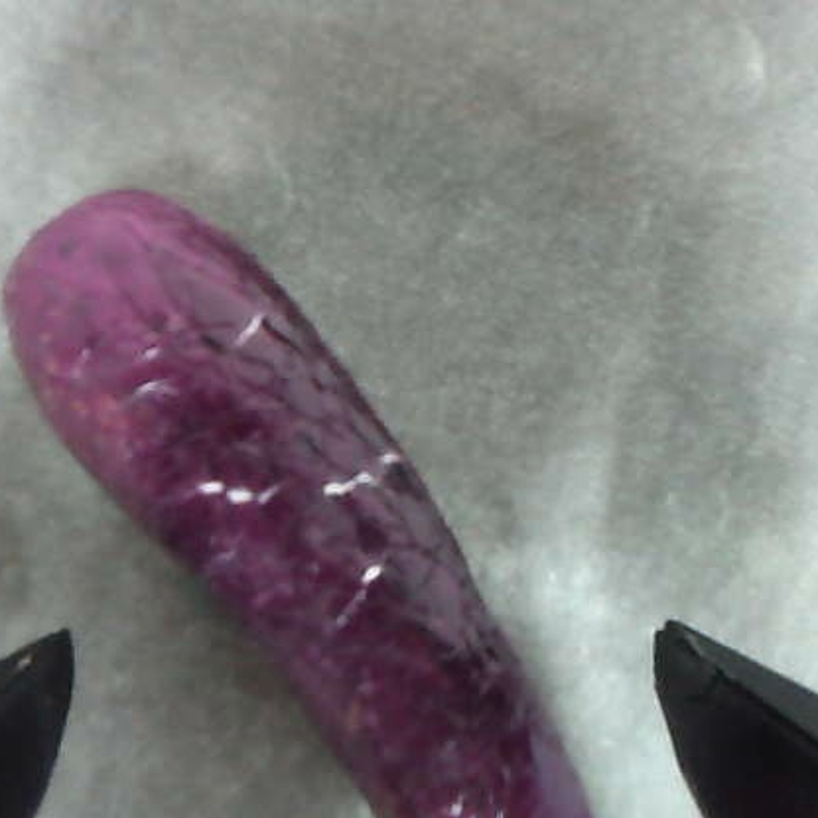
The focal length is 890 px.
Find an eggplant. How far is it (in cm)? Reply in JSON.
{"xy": [296, 552], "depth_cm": 12.1}
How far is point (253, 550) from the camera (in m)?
0.120
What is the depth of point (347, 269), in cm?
16.6
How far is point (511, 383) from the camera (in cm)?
17.4
